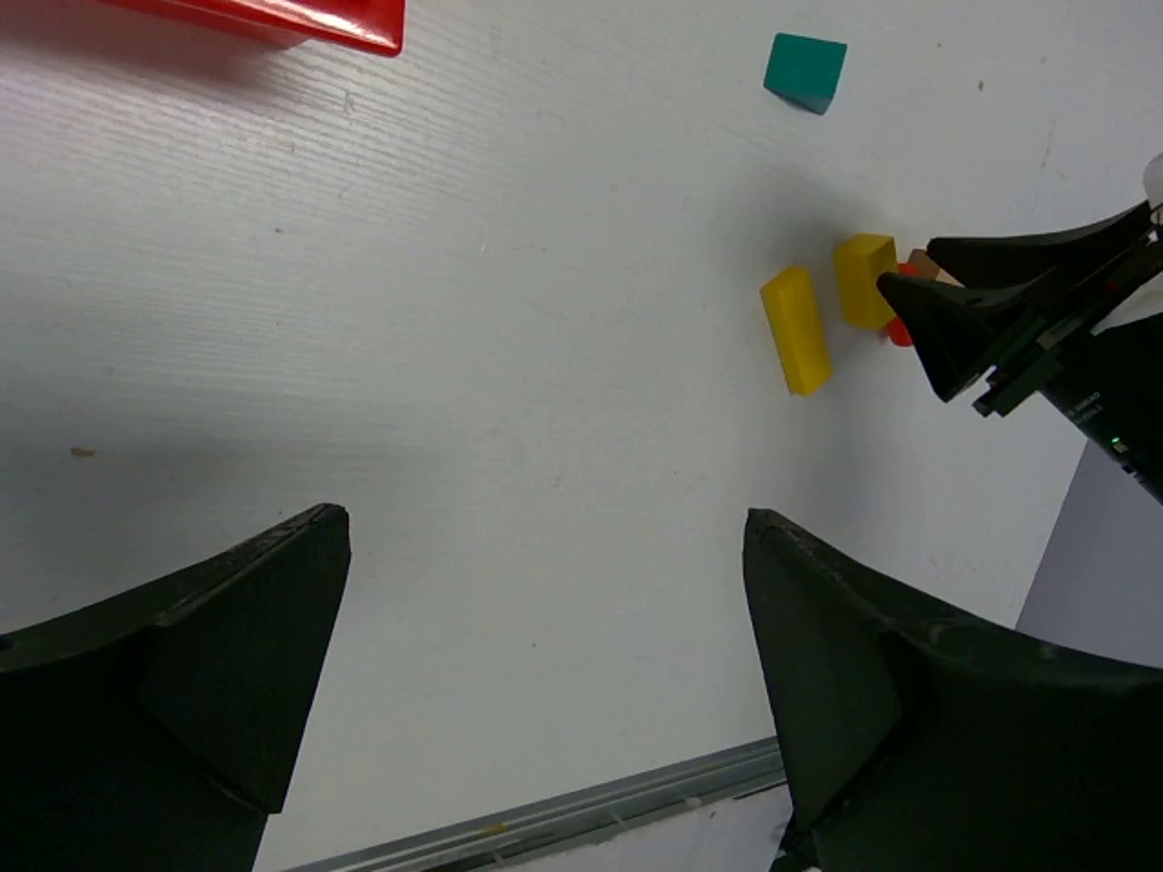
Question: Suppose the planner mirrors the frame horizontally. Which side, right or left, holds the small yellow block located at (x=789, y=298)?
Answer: left

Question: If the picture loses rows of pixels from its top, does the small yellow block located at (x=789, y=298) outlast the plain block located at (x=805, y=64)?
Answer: yes

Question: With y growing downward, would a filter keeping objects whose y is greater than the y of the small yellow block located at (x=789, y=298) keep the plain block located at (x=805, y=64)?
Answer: no

